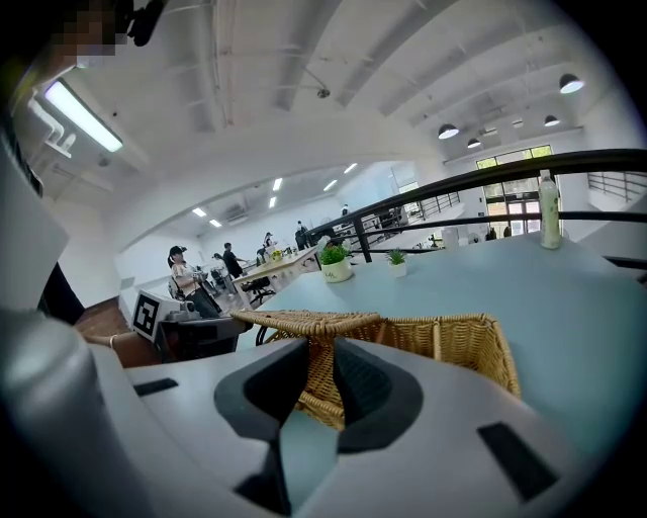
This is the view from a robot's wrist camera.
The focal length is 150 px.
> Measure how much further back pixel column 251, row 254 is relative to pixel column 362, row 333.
about 16.1 ft
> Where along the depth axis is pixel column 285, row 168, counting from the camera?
about 7.9 ft
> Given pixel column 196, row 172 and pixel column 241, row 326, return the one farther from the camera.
pixel column 196, row 172
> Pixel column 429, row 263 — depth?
about 1.4 ft
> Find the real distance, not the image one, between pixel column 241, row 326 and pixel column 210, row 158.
about 9.9 ft
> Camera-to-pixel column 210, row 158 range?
about 6.1 ft
